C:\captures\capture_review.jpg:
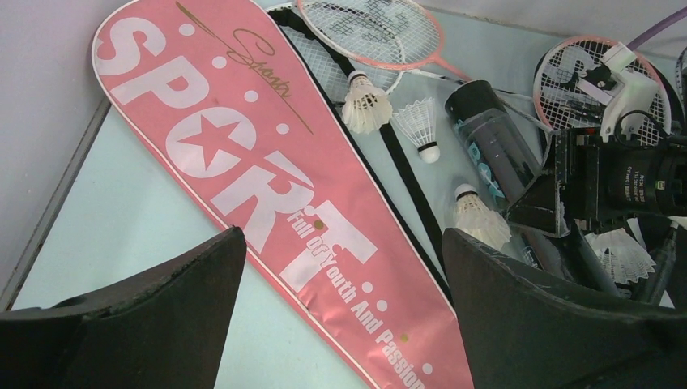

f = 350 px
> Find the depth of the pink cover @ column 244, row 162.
41 cm
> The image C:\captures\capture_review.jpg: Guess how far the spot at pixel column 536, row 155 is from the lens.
50 cm
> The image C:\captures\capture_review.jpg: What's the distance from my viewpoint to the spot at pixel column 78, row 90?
44 cm
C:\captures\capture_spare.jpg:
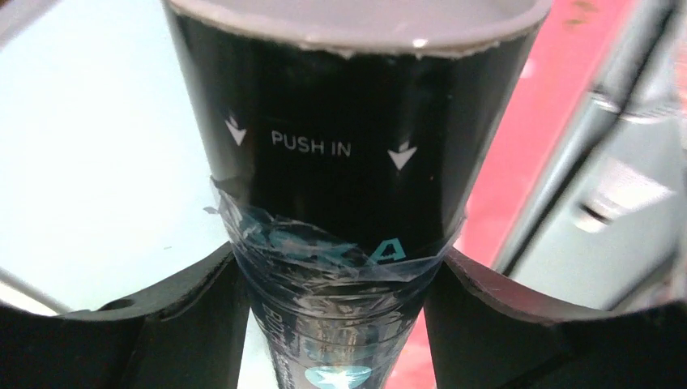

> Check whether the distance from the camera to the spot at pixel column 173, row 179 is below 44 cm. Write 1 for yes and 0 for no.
1
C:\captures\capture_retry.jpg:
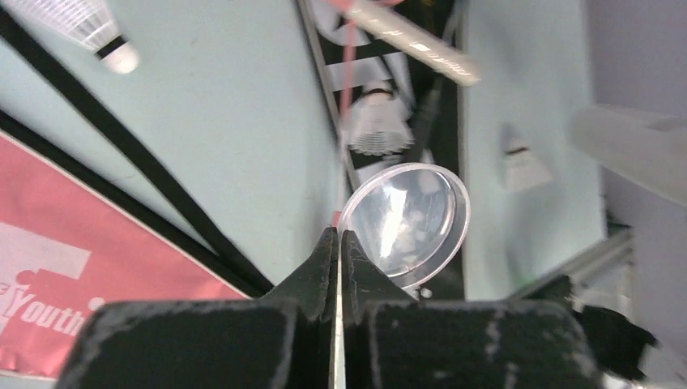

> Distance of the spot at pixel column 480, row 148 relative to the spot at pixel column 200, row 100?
37 cm
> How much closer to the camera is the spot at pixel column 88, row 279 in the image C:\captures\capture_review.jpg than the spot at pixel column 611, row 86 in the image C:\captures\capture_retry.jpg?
28 cm
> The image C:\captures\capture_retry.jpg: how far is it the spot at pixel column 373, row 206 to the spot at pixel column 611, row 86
71 cm
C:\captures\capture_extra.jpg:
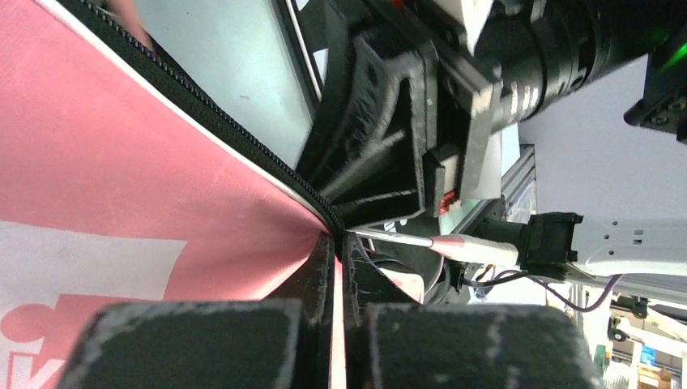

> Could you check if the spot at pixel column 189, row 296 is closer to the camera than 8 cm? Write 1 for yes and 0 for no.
0
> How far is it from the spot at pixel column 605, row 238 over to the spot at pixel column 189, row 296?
44 cm
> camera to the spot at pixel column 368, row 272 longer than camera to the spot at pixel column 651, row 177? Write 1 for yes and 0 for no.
0
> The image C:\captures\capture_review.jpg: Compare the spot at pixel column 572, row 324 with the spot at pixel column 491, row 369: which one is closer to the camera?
The spot at pixel column 572, row 324
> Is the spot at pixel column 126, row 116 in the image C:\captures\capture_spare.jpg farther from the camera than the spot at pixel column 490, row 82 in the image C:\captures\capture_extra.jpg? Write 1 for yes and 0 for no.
1
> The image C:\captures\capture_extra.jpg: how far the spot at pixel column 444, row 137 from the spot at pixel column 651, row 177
72 cm
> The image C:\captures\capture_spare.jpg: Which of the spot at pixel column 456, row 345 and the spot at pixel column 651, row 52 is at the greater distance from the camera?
The spot at pixel column 651, row 52
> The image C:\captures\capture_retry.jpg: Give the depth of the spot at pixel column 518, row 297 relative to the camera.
55 cm
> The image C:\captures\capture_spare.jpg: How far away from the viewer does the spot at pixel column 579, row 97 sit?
30 cm
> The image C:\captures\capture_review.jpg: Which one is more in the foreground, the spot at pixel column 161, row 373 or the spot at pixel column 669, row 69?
The spot at pixel column 161, row 373
